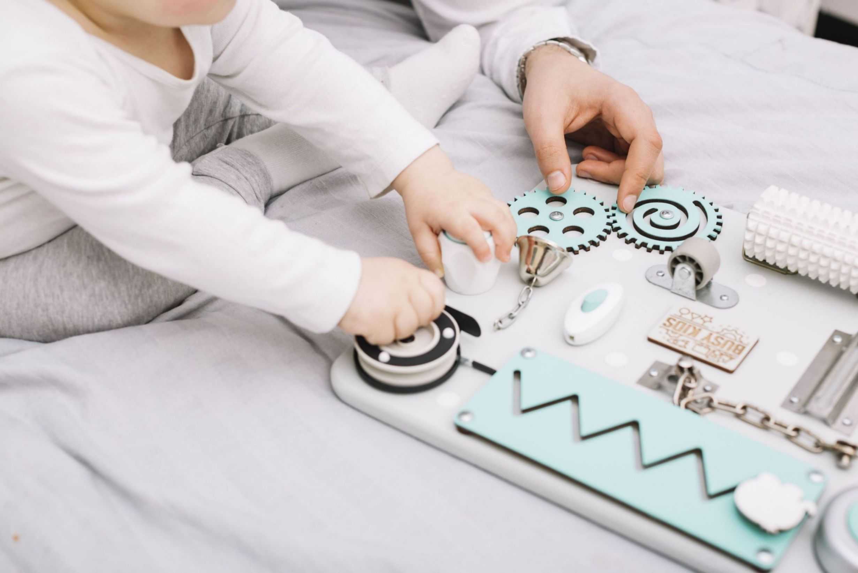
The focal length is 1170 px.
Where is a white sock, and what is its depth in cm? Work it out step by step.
Position in the image: (401, 81)
Opposite edges: (266, 166), (479, 50)
Apparent span = sqrt((479 - 266)**2 + (166 - 50)**2) = 243 px
True span ~ 17.1 cm
Distance = focal length * true span / apparent span = 1170 * 17.1 / 243 = 82.3 cm
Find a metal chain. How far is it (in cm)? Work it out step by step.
Position in the image: (518, 307)
Opposite edges: (499, 329), (535, 276)
Apparent span = sqrt((535 - 499)**2 + (329 - 276)**2) = 64 px
True span ~ 3.5 cm
Distance = focal length * true span / apparent span = 1170 * 3.5 / 64 = 64.0 cm
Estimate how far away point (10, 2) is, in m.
0.59
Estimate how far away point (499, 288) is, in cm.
66.6
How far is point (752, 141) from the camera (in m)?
0.77
